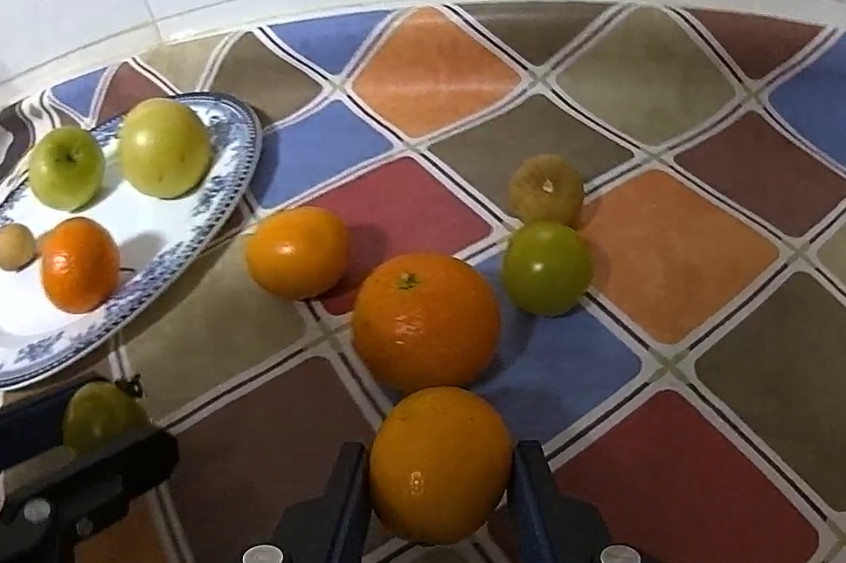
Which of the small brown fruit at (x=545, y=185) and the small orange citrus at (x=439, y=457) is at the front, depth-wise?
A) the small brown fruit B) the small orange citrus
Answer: B
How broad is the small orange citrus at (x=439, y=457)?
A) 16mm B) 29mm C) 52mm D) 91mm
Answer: B
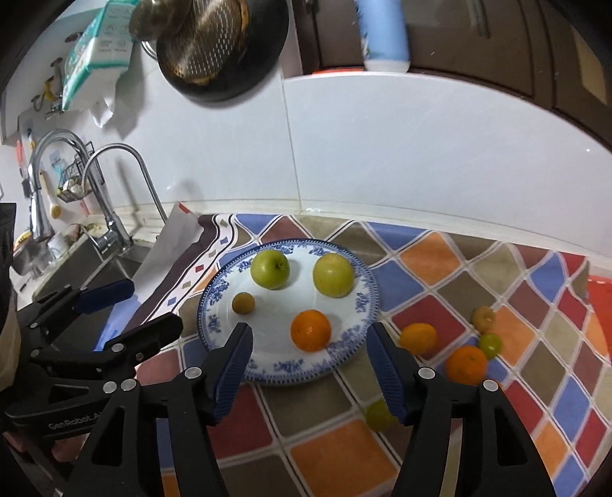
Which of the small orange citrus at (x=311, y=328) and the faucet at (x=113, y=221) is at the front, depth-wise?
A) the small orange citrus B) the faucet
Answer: A
